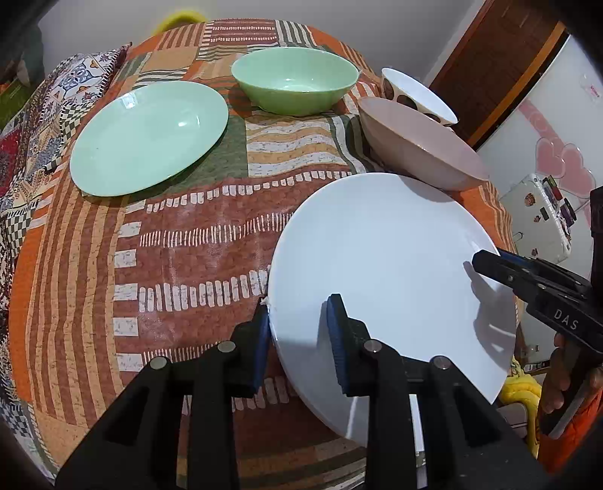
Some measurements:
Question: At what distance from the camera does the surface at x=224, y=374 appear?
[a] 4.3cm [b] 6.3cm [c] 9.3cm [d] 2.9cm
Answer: b

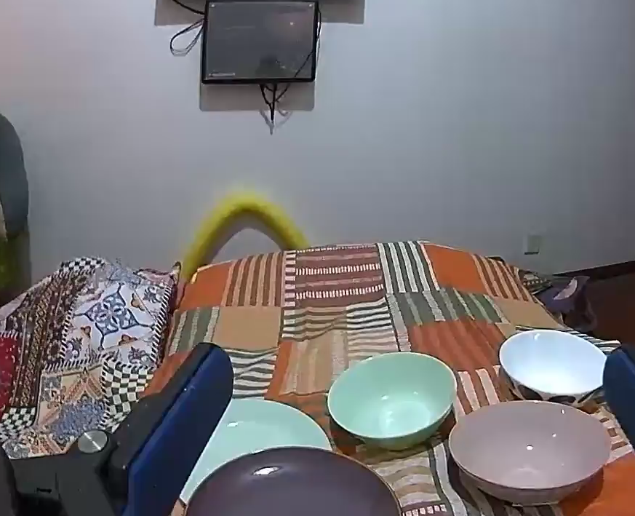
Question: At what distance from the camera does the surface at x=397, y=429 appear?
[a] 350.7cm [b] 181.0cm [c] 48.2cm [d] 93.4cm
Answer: c

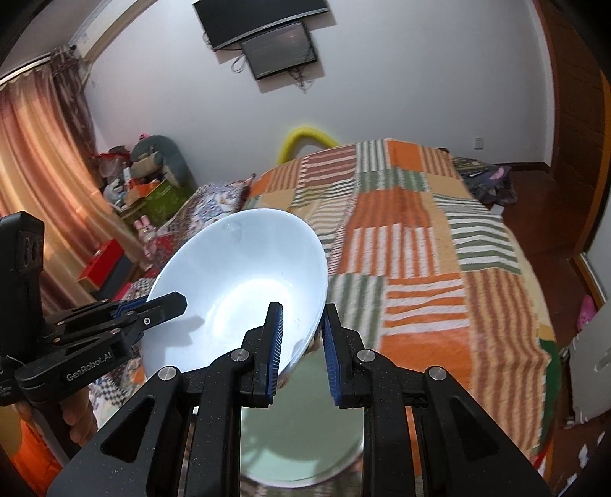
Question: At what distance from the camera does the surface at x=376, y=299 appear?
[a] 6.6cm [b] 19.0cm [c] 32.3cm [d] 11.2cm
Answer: c

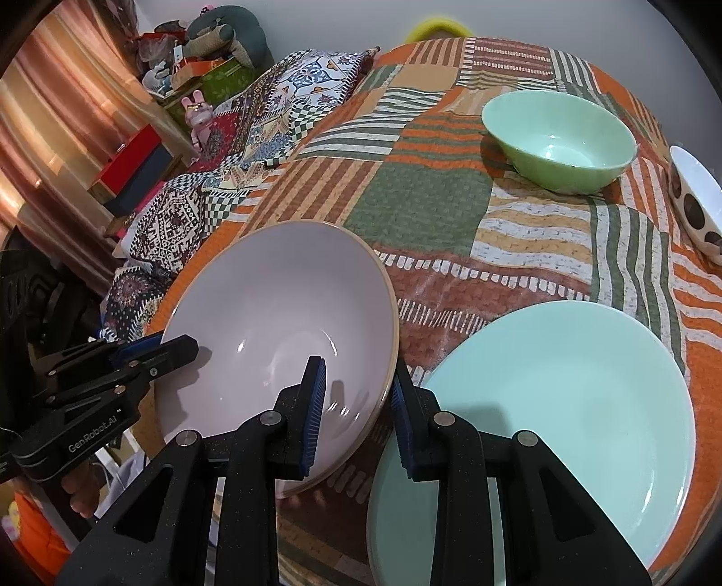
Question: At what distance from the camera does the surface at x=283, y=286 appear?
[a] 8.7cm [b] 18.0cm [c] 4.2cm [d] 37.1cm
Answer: b

